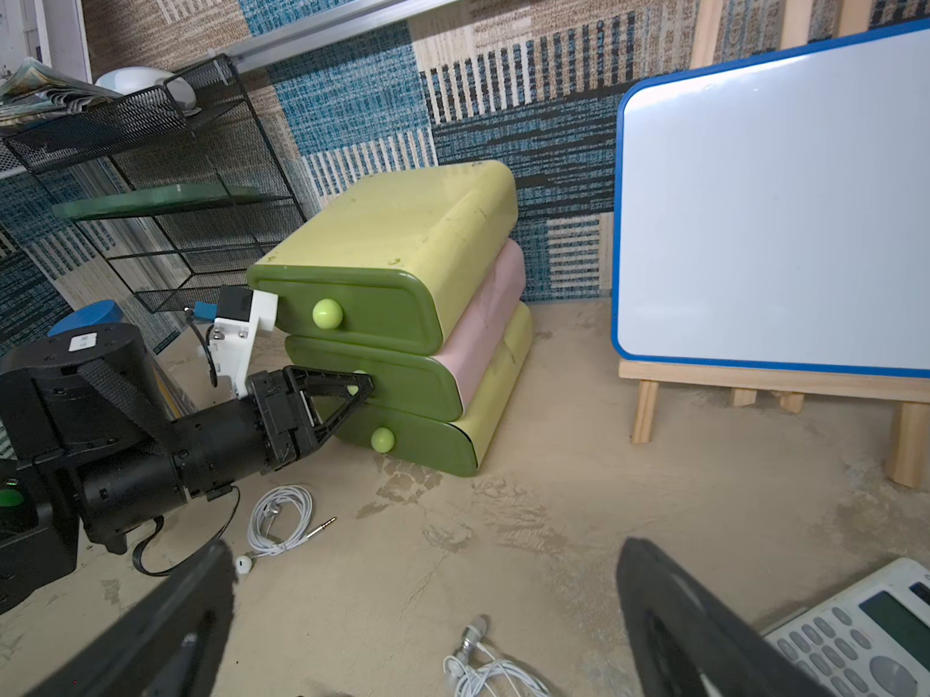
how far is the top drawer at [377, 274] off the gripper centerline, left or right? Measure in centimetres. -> From here, 3.9 cm left.
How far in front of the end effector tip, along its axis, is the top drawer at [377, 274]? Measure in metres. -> I'd say 0.215 m.
